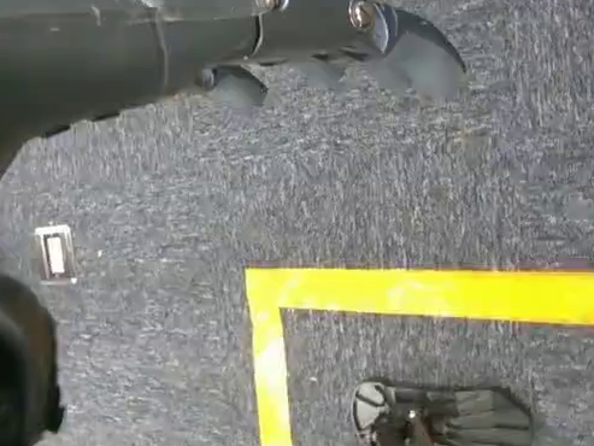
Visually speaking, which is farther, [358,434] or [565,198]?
[358,434]

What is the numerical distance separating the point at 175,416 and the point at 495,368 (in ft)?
1.853

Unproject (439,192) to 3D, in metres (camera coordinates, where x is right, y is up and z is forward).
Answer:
(0.174, 0.037, 0.619)

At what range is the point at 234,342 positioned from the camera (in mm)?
818

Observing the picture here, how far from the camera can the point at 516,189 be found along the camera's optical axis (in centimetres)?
57.1

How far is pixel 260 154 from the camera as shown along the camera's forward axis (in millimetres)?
751

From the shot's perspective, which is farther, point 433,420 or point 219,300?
point 219,300

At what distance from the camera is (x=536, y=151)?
0.555m

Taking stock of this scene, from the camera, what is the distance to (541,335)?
57.0 cm

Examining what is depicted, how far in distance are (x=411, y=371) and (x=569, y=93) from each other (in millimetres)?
385

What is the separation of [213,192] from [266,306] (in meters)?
0.193

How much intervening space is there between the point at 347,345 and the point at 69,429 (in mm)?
681

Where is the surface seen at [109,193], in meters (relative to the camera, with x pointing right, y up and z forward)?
(-0.324, 0.051, 0.921)

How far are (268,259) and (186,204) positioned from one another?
17.2cm

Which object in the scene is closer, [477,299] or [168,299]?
[477,299]

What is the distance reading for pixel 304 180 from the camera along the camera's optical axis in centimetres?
71.8

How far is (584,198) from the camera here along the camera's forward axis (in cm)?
53.3

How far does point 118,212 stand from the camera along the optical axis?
915 millimetres

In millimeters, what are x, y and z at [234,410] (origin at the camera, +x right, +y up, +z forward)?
(-99, -300, 835)

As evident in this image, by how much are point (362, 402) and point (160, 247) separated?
0.413 metres

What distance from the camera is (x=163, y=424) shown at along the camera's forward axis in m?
0.924
